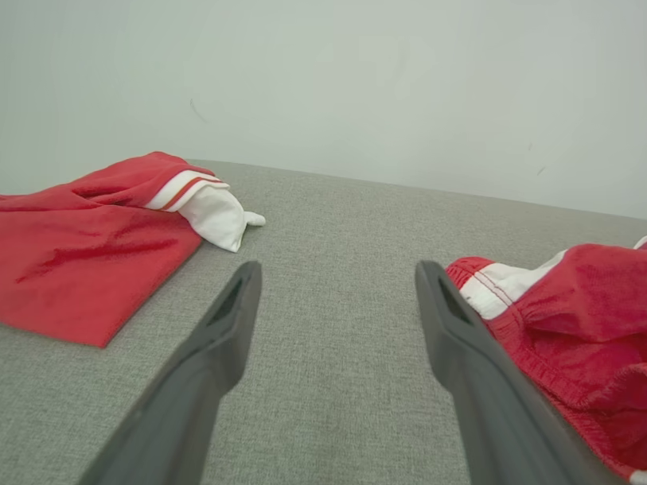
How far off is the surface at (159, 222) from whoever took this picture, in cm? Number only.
25.2
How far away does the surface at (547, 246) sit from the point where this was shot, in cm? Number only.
33.8
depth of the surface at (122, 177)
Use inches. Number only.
9.7
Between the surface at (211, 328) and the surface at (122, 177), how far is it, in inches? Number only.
8.0
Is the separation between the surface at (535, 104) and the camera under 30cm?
Nope.
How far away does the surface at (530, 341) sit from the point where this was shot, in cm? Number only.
21.3
